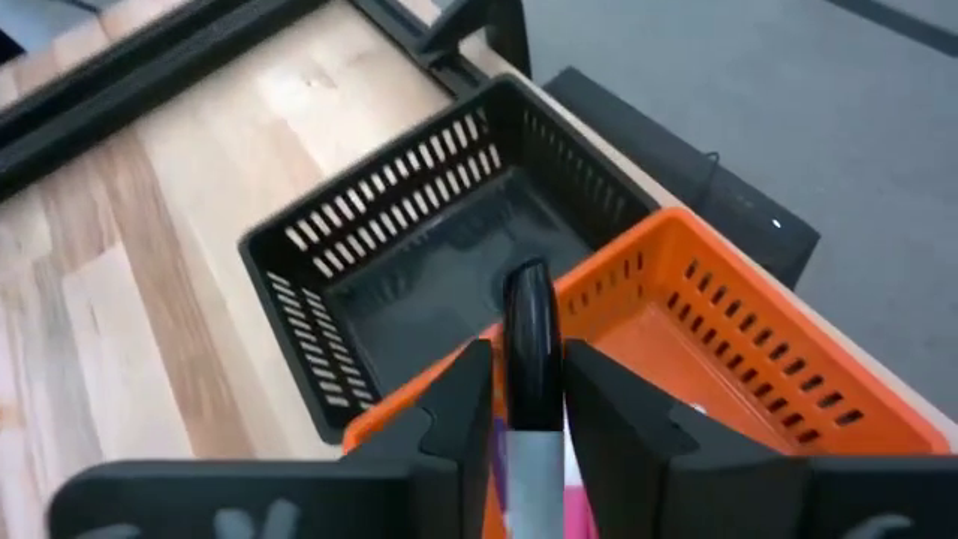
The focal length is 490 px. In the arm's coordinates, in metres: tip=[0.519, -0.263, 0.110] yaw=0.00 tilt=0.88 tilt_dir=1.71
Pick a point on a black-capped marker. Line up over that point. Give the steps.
Black-capped marker: at (527, 352)
Where the gripper would land: (527, 354)
Offset right in the picture ≈ 0.001 m
Offset up in the picture ≈ -0.004 m
Picture right, in the arm's axes = (cos(yaw), sin(yaw)) = (cos(0.00), sin(0.00)) = (1.000, 0.000)
Picture up, in the arm's axes = (-sin(yaw), cos(yaw)) = (0.000, 1.000)
Move = offset right × picture right + offset up × picture up = 0.001 × (1.000, 0.000) + (-0.004) × (0.000, 1.000) = (0.001, -0.004) m
Goal = tip + move = (0.519, -0.263) + (0.001, -0.004) = (0.520, -0.267) m
Length of the move = √(0.001² + (-0.004)²) = 0.004 m
Lined up before moving (within 0.02 m)? 0.004 < 0.02, so yes
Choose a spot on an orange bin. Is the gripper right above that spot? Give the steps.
Orange bin: at (719, 345)
Where the gripper would land: (527, 354)
Offset right in the picture ≈ 0.073 m
Offset up in the picture ≈ 0.033 m
Picture right, in the arm's axes = (cos(yaw), sin(yaw)) = (cos(0.00), sin(0.00)) = (1.000, 0.000)
Picture up, in the arm's axes = (-sin(yaw), cos(yaw)) = (0.000, 1.000)
Move = offset right × picture right + offset up × picture up = 0.073 × (1.000, 0.000) + 0.033 × (0.000, 1.000) = (0.073, 0.033) m
Goal = tip + move = (0.519, -0.263) + (0.073, 0.033) = (0.592, -0.230) m
Length of the move = √(0.073² + 0.033²) = 0.080 m
Lined up (within 0.02 m)? 0.080 ≥ 0.02, so no
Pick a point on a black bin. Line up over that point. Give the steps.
Black bin: at (388, 256)
Where the gripper would land: (527, 354)
Offset right in the picture ≈ -0.080 m
Offset up in the picture ≈ 0.099 m
Picture right, in the arm's axes = (cos(yaw), sin(yaw)) = (cos(0.00), sin(0.00)) = (1.000, 0.000)
Picture up, in the arm's axes = (-sin(yaw), cos(yaw)) = (0.000, 1.000)
Move = offset right × picture right + offset up × picture up = -0.080 × (1.000, 0.000) + 0.099 × (0.000, 1.000) = (-0.080, 0.099) m
Goal = tip + move = (0.519, -0.263) + (-0.080, 0.099) = (0.439, -0.164) m
Length of the move = √((-0.080)² + 0.099²) = 0.127 m
Lined up before moving (within 0.02 m)? 0.127 ≥ 0.02, so no
